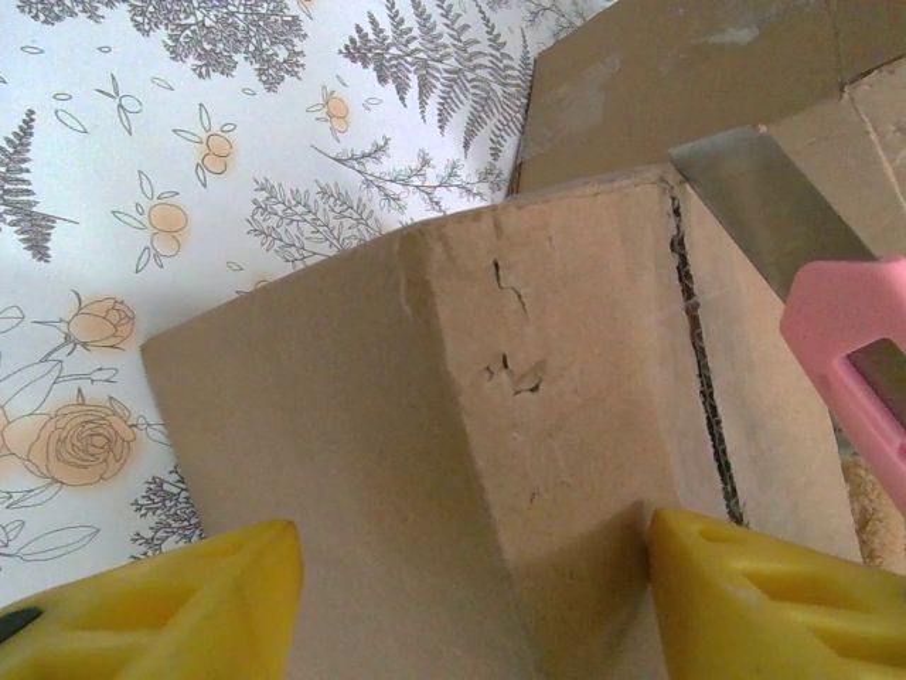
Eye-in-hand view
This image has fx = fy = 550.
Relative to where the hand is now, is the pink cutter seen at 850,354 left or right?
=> right
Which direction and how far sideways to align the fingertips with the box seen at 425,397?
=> 6 millimetres to the left
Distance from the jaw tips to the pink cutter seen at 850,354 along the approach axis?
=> 15 millimetres
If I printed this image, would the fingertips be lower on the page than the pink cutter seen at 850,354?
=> yes
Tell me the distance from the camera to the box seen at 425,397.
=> 74 millimetres
